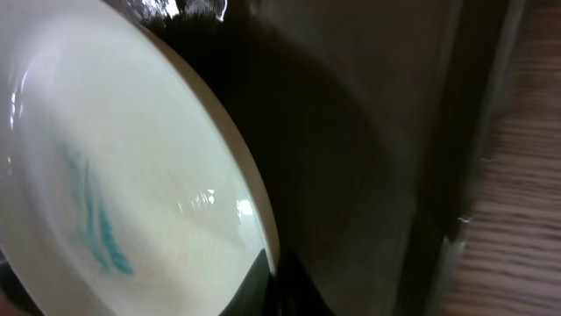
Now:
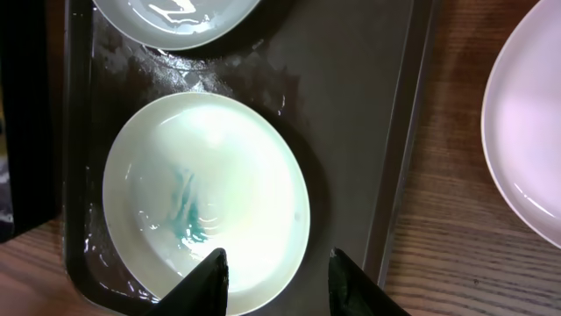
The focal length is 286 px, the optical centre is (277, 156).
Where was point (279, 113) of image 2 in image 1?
[219, 19]
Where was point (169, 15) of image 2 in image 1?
out of view
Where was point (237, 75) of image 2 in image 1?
out of view
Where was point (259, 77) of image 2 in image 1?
out of view
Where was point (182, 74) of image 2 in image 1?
out of view
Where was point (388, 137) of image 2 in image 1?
[446, 43]
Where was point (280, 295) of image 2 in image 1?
out of view
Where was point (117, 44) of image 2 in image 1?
out of view
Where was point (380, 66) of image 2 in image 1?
out of view
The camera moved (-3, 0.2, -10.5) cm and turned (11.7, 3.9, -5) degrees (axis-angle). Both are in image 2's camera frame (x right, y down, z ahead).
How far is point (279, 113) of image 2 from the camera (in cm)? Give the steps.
Same point in image 1: (219, 19)
Lens distortion: small
Corrected for the turn = (219, 19) rotated by (-11.7, -3.9, 5) degrees = (213, 79)
Parallax in x = 213 - 279 = -66 px
Pixels from centre = 213 - 277 = -64 px
Depth = (focal length * move right - pixels from centre * move ahead) / parallax = (286 * (-3) - (-64) * (-10.5)) / (-66) = (-858 - 672) / (-66) = -1530 / (-66) = 23.2 cm
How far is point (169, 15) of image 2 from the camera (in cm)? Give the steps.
Same point in image 1: out of view, so can't triangulate
Depth by eye ~ 24.0 cm
